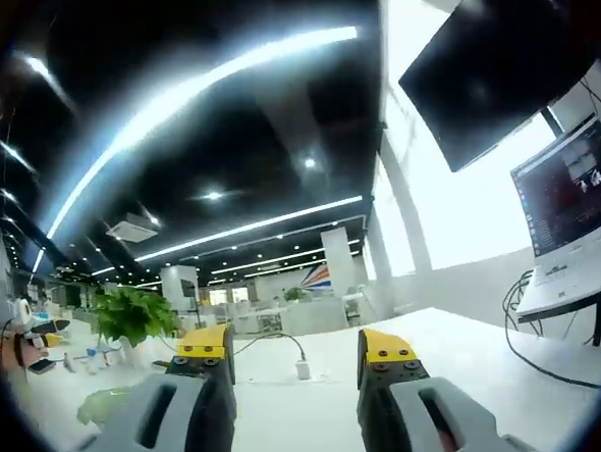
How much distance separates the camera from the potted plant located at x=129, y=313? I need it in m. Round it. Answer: 0.5
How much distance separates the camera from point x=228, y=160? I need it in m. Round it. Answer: 2.8
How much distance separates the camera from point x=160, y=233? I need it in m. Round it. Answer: 4.0
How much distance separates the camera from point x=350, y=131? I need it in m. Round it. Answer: 2.6
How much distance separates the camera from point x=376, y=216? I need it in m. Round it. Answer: 4.5
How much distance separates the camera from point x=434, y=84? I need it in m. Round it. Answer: 0.4
